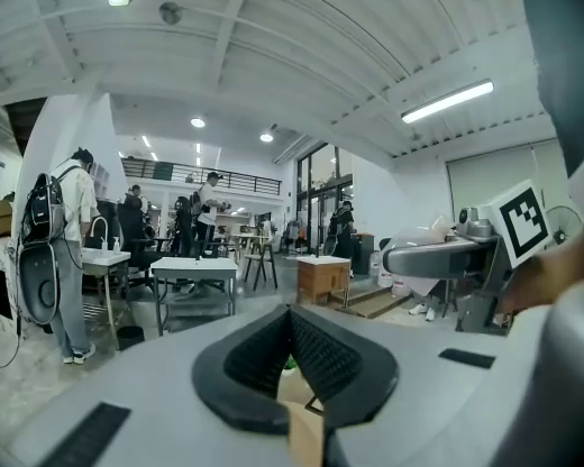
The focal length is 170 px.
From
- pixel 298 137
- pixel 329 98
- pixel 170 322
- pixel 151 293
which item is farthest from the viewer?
pixel 298 137

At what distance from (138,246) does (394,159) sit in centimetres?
464.4

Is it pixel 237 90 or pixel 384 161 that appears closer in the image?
pixel 237 90

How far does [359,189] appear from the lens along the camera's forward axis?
418.4 cm

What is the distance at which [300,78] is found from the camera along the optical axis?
4.906ft

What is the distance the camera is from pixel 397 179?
3.28m

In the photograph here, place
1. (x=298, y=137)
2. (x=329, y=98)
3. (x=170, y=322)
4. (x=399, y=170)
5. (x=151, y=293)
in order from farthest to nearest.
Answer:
(x=298, y=137)
(x=399, y=170)
(x=329, y=98)
(x=151, y=293)
(x=170, y=322)

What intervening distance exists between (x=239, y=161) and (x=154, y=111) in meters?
3.97

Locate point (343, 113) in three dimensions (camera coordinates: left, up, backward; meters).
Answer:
(-0.770, 1.739, -2.087)

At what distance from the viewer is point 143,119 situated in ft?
14.08

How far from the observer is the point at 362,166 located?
13.387 feet

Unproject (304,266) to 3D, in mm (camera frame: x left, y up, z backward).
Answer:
(-159, -408, -2074)

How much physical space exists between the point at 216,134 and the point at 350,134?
229.21 inches

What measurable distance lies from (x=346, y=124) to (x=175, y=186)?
6.50 meters

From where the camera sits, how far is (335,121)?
2.28m

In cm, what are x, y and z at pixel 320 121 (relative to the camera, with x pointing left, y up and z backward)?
(-44.5, 166.8, -221.3)

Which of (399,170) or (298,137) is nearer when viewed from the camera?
(399,170)

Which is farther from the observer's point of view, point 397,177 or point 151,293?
point 397,177

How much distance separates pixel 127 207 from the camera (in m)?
1.47

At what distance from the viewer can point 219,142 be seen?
6.04 meters

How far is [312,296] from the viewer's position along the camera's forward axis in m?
1.92

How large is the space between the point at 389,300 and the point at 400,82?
2.92 m

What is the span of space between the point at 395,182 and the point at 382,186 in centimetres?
35.0
